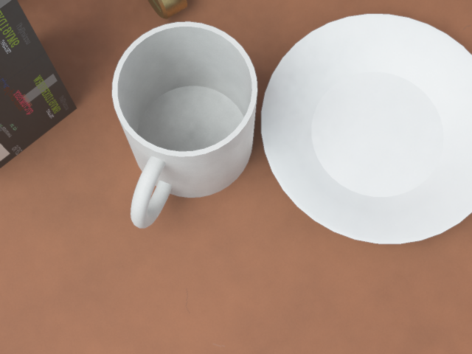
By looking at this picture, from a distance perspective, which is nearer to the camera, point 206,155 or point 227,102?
point 206,155

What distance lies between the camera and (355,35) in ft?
1.700

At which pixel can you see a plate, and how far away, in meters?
(374, 128), 0.513 meters

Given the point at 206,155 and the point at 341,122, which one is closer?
the point at 206,155

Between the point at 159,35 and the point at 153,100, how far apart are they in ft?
0.279

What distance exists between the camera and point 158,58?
466mm

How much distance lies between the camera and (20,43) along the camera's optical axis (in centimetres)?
40.5

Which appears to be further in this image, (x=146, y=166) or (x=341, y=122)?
(x=341, y=122)

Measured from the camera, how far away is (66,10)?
1.774 feet

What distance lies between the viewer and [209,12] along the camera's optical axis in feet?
1.775

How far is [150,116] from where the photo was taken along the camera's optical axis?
1.687ft

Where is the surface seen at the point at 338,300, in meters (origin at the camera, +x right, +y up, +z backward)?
(0.067, -0.081, -0.485)

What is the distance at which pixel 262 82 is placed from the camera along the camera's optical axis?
52.6 cm

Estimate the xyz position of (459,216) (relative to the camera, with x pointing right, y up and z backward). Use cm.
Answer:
(14.5, -2.6, -47.7)

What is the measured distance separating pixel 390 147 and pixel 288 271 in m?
0.111

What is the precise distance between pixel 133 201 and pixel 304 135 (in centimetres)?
14.1

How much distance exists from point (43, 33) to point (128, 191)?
136mm

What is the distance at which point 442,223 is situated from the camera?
478 mm
